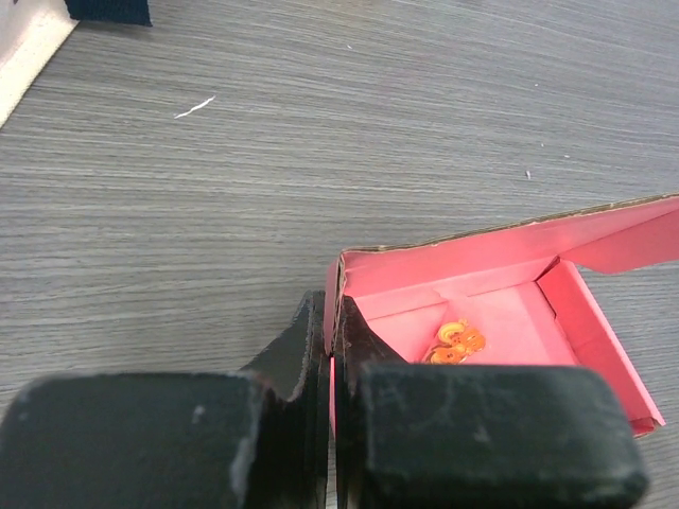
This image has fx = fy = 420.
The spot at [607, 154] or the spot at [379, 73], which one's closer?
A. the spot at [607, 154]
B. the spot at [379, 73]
B
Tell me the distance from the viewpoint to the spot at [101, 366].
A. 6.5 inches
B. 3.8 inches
A
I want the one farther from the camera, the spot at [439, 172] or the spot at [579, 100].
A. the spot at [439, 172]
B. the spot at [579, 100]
B
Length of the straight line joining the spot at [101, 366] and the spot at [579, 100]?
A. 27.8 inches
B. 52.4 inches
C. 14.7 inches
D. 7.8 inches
C
